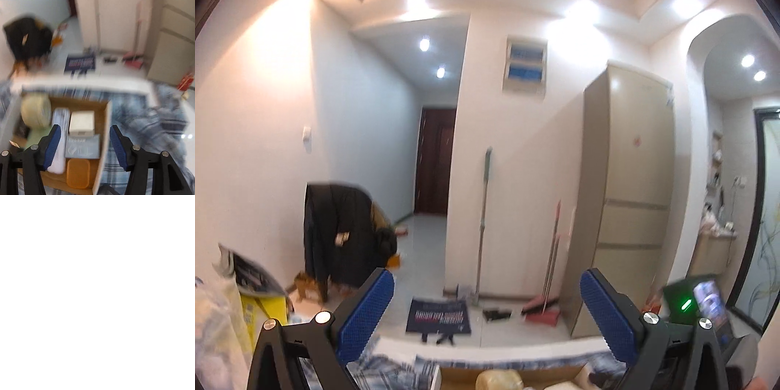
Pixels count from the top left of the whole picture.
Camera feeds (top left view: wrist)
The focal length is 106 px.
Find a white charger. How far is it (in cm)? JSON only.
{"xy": [82, 123], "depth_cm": 19.6}
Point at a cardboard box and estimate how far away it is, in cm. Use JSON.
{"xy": [106, 139], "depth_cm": 16.8}
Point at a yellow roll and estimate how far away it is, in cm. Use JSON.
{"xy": [36, 112], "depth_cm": 18.4}
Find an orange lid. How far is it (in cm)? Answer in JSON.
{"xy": [78, 173], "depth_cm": 16.1}
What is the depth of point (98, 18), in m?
1.068
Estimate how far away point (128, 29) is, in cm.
107.9
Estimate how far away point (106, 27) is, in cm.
115.5
